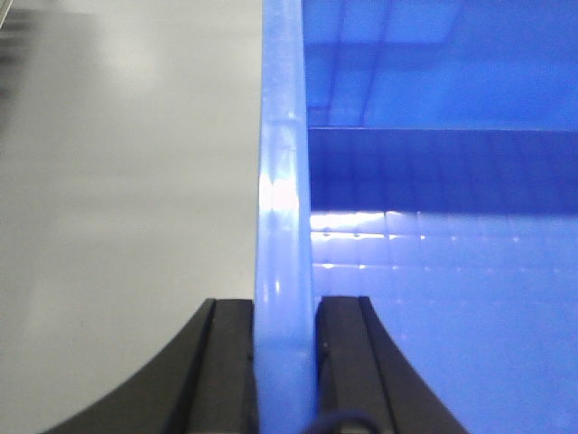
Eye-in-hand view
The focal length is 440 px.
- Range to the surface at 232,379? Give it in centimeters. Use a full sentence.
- In this image, the depth of the surface at 232,379 is roughly 8 cm.
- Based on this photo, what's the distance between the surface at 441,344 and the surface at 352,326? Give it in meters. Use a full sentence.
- The surface at 441,344 and the surface at 352,326 sit about 0.19 m from each other.
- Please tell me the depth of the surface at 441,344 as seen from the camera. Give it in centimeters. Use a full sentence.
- From the lens, the surface at 441,344 is about 26 cm away.
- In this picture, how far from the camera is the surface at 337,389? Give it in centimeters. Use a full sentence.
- The surface at 337,389 appears at a camera distance of 8 cm.
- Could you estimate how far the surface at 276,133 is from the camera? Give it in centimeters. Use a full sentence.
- In camera coordinates, the surface at 276,133 has a depth of 15 cm.
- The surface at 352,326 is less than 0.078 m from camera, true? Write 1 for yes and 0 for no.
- 0
